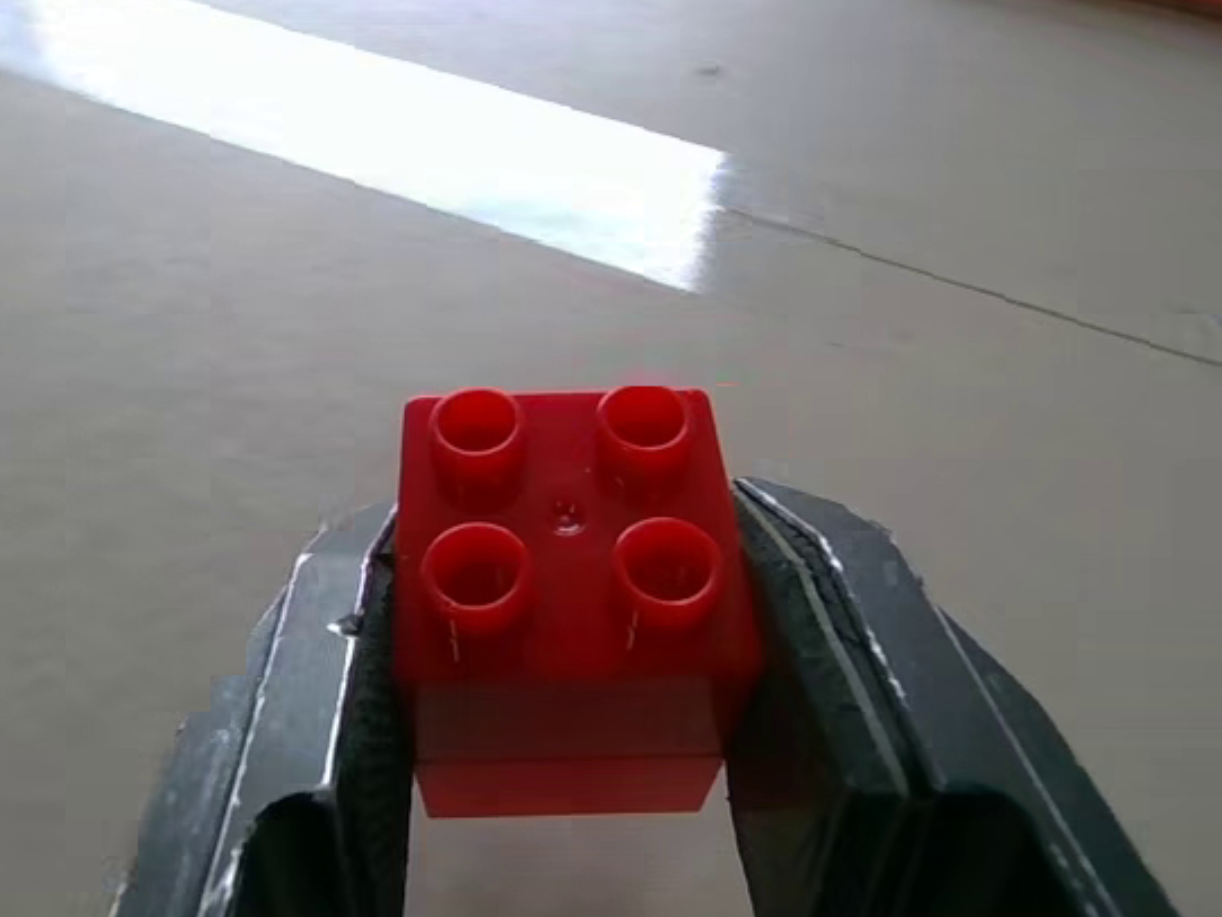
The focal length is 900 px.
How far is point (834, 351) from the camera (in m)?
0.165
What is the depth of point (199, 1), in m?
0.266
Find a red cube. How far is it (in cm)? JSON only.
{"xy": [568, 583], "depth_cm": 7.6}
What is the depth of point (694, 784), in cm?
8.5
